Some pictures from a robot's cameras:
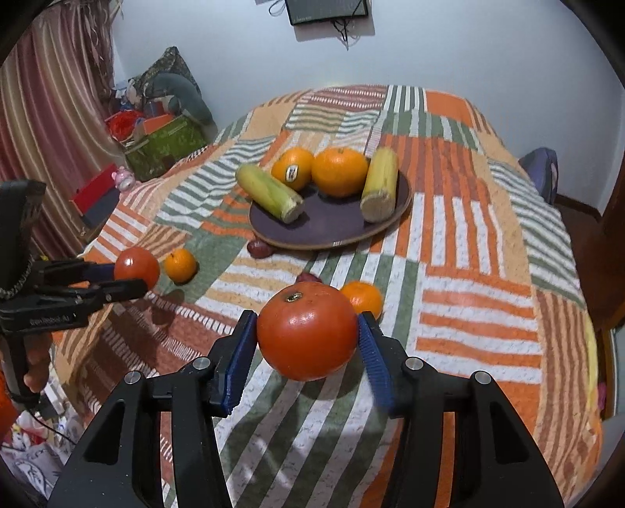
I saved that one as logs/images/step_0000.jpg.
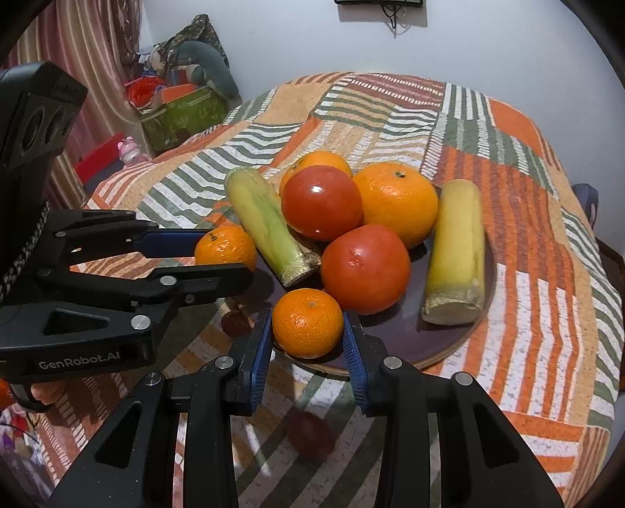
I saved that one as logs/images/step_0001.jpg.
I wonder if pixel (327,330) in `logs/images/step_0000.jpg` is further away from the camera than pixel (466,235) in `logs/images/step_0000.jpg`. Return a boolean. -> false
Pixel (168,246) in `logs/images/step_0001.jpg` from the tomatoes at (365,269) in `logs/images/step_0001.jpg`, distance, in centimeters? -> 11.5cm
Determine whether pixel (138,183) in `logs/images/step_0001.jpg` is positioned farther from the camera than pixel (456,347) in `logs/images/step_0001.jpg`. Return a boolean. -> true
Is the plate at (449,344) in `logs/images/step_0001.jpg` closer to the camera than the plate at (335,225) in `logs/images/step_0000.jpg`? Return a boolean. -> true
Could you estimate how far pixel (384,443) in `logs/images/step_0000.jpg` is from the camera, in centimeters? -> 10.7cm
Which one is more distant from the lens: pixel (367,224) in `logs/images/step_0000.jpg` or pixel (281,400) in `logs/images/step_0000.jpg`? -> pixel (367,224) in `logs/images/step_0000.jpg`
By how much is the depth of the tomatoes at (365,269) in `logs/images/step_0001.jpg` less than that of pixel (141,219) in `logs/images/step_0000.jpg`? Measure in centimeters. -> 24.2cm
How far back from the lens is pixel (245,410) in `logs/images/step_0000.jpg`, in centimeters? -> 13.5cm
